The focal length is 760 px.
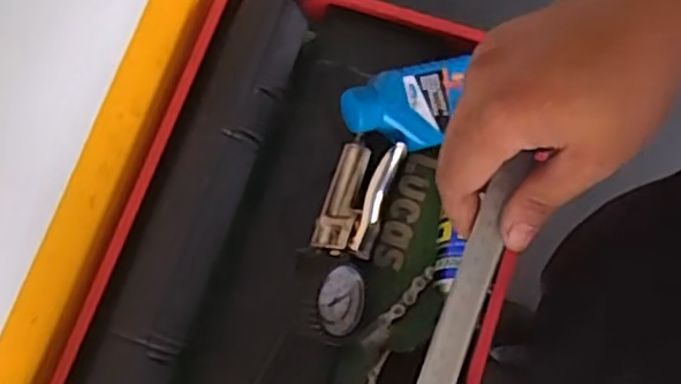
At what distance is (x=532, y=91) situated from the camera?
1.103ft

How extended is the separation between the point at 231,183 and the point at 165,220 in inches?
2.59

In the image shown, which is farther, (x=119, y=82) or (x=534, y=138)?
(x=119, y=82)

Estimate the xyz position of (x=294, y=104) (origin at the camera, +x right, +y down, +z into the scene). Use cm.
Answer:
(-4.3, -8.2, 71.4)

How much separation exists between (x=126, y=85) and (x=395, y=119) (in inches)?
9.23

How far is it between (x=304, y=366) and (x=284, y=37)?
1.001 ft

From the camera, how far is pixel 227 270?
681 mm

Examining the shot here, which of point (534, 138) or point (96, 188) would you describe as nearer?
point (534, 138)

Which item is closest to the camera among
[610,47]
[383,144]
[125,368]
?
[610,47]

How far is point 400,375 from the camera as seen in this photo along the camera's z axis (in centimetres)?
66.9

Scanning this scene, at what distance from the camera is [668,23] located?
1.078 feet

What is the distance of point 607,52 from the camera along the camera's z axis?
32.9cm

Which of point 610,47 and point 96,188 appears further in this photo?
point 96,188

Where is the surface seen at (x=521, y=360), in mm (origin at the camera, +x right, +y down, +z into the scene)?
(309, 288, 1295)

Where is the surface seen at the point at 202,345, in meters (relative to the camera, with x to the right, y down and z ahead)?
(-0.119, 0.132, 0.658)

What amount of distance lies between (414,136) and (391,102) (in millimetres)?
39

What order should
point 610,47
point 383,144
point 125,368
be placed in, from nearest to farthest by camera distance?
point 610,47
point 125,368
point 383,144

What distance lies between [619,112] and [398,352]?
1.290ft

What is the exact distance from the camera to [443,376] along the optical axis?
14.48 inches

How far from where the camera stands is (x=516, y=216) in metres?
0.373

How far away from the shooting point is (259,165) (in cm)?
69.7

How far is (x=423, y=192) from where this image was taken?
73.3 cm

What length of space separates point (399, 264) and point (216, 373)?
19.4 cm
